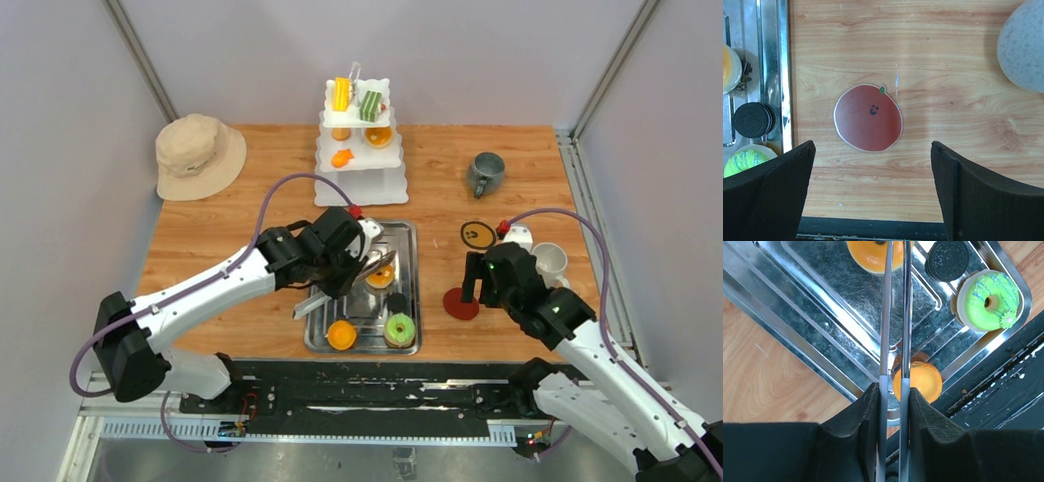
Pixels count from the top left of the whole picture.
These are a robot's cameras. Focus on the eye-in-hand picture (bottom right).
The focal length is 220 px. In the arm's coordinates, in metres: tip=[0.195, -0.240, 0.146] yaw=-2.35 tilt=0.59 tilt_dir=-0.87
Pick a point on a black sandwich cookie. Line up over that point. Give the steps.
Black sandwich cookie: at (948, 260)
Going straight down, the gripper lands at: (890, 348)
Offset right in the image ≈ 0.063 m
Offset up in the image ≈ 0.103 m
Image right, in the arm's axes = (cos(yaw), sin(yaw)) = (cos(-2.35), sin(-2.35)) = (-0.703, -0.711)
Image up, in the arm's axes = (-sin(yaw), cos(yaw)) = (0.711, -0.703)
Move = offset right × image right + offset up × image up = 0.063 × (-0.703, -0.711) + 0.103 × (0.711, -0.703) = (0.029, -0.117) m
New position = tip + move = (0.195, -0.240) + (0.029, -0.117) = (0.224, -0.357) m
Length of the move = √(0.029² + (-0.117)²) = 0.121 m
Lined up to begin with (within 0.02 m)? 0.121 ≥ 0.02, so no
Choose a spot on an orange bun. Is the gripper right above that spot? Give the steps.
Orange bun: at (922, 379)
Going straight down, the gripper lands at: (890, 348)
Offset right in the image ≈ 0.040 m
Offset up in the image ≈ -0.033 m
Image right, in the arm's axes = (cos(yaw), sin(yaw)) = (cos(-2.35), sin(-2.35)) = (-0.703, -0.711)
Image up, in the arm's axes = (-sin(yaw), cos(yaw)) = (0.711, -0.703)
Move = offset right × image right + offset up × image up = 0.040 × (-0.703, -0.711) + (-0.033) × (0.711, -0.703) = (-0.052, -0.005) m
New position = tip + move = (0.195, -0.240) + (-0.052, -0.005) = (0.143, -0.245) m
Length of the move = √((-0.052)² + (-0.005)²) = 0.052 m
Lined up (within 0.02 m)? 0.052 ≥ 0.02, so no
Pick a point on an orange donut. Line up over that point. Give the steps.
Orange donut: at (870, 253)
Going straight down, the gripper lands at: (890, 348)
Offset right in the image ≈ -0.022 m
Offset up in the image ≈ 0.105 m
Image right, in the arm's axes = (cos(yaw), sin(yaw)) = (cos(-2.35), sin(-2.35)) = (-0.703, -0.711)
Image up, in the arm's axes = (-sin(yaw), cos(yaw)) = (0.711, -0.703)
Move = offset right × image right + offset up × image up = -0.022 × (-0.703, -0.711) + 0.105 × (0.711, -0.703) = (0.090, -0.058) m
New position = tip + move = (0.195, -0.240) + (0.090, -0.058) = (0.285, -0.298) m
Length of the move = √(0.090² + (-0.058)²) = 0.107 m
Lined up to begin with (within 0.02 m)? 0.107 ≥ 0.02, so no
